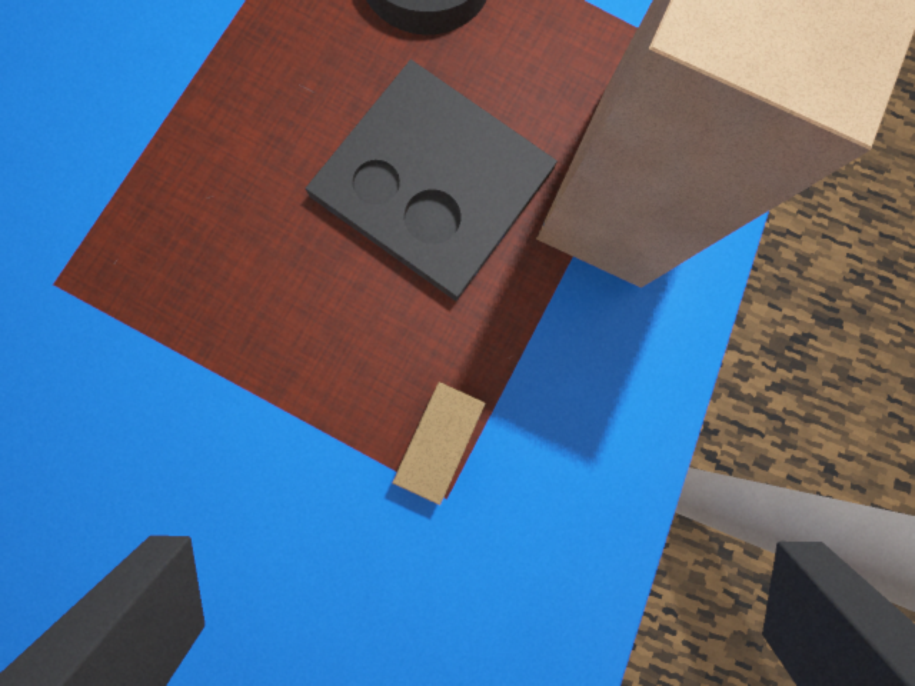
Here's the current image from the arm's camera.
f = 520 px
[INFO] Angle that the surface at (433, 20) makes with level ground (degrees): 90
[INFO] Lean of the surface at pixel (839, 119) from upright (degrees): 90
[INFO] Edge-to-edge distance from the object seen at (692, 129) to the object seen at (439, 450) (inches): 5.1
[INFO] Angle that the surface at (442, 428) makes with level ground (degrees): 0
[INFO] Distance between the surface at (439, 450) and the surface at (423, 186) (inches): 7.4
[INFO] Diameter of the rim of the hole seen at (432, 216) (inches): 1.6
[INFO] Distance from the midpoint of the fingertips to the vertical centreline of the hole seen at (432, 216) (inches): 6.5
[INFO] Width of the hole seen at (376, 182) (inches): 1.4
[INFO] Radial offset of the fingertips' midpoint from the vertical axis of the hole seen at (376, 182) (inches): 7.8
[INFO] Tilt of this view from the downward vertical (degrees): 8
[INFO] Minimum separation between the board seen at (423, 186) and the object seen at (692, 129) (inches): 0.4
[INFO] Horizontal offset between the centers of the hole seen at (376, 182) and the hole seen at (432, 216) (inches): 1.9
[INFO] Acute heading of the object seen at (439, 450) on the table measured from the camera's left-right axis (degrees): 66
